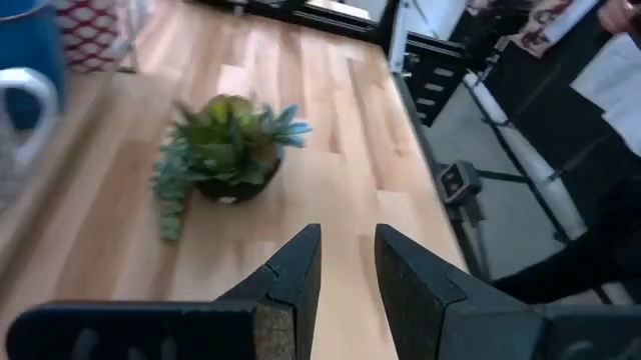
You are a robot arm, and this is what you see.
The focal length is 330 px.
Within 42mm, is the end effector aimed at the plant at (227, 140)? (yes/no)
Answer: No.
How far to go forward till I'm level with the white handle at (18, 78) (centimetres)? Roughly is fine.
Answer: 11cm.
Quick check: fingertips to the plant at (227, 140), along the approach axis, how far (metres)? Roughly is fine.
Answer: 0.18m.
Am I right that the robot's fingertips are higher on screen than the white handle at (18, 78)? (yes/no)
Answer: No.
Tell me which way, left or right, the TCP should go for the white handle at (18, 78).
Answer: Left.
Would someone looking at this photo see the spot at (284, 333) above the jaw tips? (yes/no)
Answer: No.
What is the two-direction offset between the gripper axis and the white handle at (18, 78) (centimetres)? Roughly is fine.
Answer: 20cm to the left; 5cm up.
